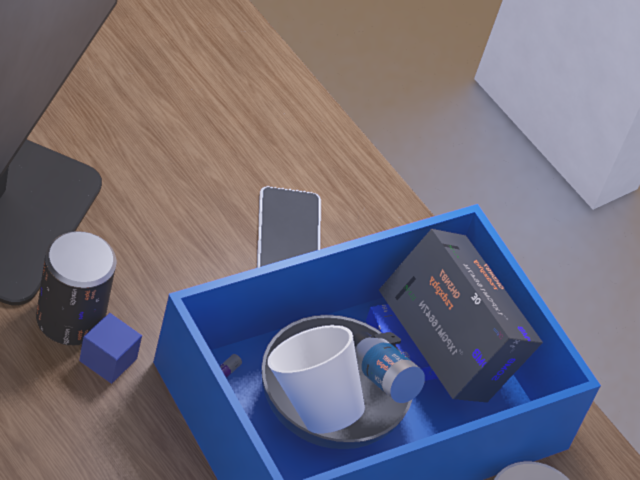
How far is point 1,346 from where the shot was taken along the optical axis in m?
2.264

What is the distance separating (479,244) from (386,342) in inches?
7.74

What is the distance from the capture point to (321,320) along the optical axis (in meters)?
2.302

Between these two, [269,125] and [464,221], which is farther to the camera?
[269,125]

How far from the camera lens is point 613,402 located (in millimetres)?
3512

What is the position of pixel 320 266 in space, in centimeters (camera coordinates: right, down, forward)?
(0.1, 2.8, 228.6)

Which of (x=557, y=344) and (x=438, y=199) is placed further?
(x=438, y=199)

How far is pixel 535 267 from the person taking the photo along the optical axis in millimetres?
3665

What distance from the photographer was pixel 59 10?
225.1cm

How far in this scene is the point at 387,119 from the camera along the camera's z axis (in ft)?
12.526

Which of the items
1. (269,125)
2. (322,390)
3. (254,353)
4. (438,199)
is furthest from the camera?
(438,199)

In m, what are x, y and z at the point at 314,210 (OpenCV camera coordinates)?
(-0.006, -0.034, 2.460)

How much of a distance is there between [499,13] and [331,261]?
1.589 metres

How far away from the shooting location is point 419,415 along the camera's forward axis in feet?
7.582

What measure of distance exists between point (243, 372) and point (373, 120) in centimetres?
156.0

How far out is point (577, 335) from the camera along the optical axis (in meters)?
3.587

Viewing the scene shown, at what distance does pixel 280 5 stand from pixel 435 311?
174.7 centimetres
